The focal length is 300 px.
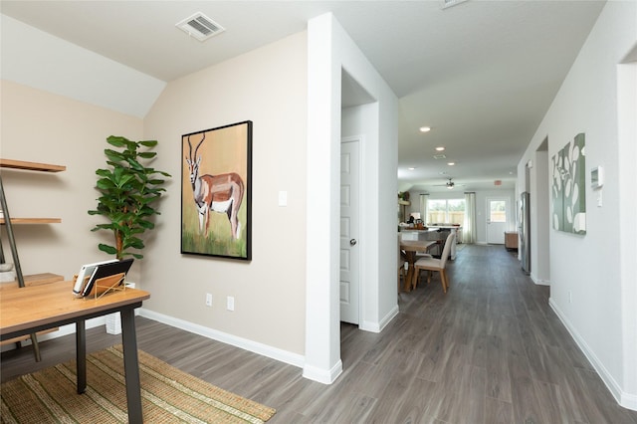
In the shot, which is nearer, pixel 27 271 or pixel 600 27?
pixel 600 27

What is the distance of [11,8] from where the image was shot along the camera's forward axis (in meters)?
2.25

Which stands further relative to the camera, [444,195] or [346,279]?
[444,195]

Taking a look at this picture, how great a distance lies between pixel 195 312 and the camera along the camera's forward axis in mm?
3078

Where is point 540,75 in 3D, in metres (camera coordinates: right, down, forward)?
(2.34, -1.44, 3.17)

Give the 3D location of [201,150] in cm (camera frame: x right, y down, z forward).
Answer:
(-117, -61, 303)

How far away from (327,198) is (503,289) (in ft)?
13.9

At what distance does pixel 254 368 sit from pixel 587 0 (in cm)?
354

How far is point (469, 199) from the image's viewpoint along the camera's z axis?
13.3 meters

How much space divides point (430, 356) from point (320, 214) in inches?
61.6

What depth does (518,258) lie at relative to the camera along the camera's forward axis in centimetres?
842

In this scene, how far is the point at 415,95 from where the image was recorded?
146 inches

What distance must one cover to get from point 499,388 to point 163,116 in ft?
13.3

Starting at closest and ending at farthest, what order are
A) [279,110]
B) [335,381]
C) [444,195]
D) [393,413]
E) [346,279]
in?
[393,413] < [335,381] < [279,110] < [346,279] < [444,195]

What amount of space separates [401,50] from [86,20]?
2.60 metres

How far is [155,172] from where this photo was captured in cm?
330

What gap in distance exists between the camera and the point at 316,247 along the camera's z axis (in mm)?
2201

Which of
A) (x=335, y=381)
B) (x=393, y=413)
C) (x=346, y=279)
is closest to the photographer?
(x=393, y=413)

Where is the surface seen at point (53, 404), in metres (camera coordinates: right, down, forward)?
(-1.63, 1.18, 1.85)

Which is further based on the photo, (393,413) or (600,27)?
(600,27)

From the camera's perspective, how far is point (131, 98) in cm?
340

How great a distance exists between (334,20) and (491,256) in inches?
347

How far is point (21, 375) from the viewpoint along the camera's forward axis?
2.19 meters
